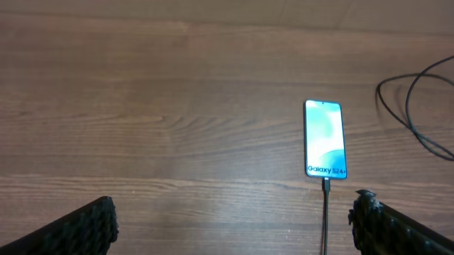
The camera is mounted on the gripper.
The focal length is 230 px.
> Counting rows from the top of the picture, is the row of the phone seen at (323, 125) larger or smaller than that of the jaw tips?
Smaller.
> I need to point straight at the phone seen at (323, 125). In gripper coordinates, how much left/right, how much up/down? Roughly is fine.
Right by 19 cm; down by 12 cm.
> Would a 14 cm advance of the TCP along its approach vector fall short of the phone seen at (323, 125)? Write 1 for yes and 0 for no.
1
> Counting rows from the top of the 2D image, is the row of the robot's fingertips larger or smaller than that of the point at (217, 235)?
Smaller.
